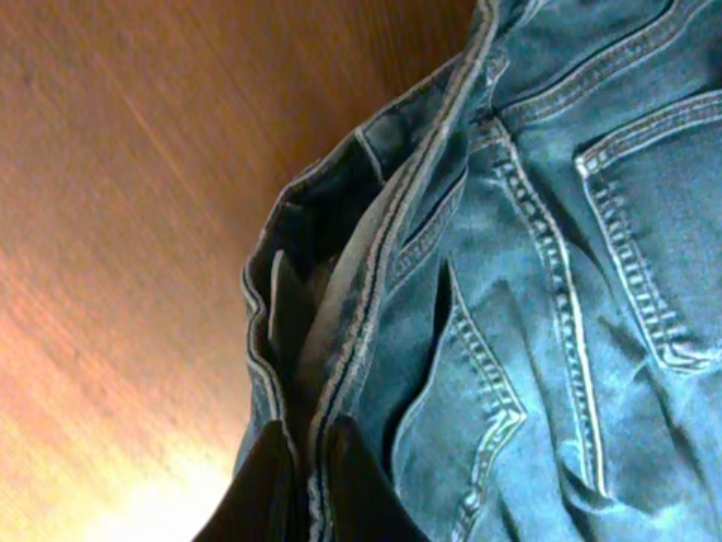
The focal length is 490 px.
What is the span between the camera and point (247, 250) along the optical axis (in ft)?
0.730

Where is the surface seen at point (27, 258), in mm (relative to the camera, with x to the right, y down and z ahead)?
(-146, -6, 200)

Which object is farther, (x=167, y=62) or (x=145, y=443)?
(x=145, y=443)

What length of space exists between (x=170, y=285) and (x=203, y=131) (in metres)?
0.071

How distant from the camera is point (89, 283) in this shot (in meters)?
0.210

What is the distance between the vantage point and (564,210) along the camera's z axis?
22.9cm

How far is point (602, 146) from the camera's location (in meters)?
0.224

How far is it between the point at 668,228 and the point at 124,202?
0.798ft

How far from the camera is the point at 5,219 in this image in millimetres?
194

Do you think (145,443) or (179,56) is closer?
(179,56)

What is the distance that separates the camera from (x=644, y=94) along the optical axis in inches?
8.69

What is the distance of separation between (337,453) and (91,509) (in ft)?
0.771

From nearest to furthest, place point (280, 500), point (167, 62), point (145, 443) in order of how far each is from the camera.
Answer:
point (280, 500) < point (167, 62) < point (145, 443)

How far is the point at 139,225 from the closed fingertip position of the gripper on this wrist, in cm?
15.4

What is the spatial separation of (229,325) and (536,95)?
0.171 meters

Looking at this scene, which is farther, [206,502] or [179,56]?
[206,502]

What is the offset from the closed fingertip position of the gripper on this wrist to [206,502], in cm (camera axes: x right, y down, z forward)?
(-7.4, 9.1, 16.1)

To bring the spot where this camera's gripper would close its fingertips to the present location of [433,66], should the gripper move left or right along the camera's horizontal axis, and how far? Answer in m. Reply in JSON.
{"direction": "right", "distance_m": 0.041}

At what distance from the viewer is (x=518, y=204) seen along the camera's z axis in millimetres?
223

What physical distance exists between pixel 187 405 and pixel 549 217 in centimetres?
19.5

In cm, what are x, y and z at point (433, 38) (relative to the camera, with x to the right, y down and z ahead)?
(3.1, -10.1, 21.5)

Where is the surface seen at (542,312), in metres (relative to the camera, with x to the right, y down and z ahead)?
(0.083, 0.019, 0.235)

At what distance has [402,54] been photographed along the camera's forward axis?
21.4cm

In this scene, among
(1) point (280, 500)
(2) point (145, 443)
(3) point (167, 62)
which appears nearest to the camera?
(1) point (280, 500)

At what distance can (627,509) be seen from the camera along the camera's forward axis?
261 millimetres

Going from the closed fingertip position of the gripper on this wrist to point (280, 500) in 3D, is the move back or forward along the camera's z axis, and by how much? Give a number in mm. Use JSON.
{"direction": "back", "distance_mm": 31}

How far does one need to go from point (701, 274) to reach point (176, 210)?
9.47 inches
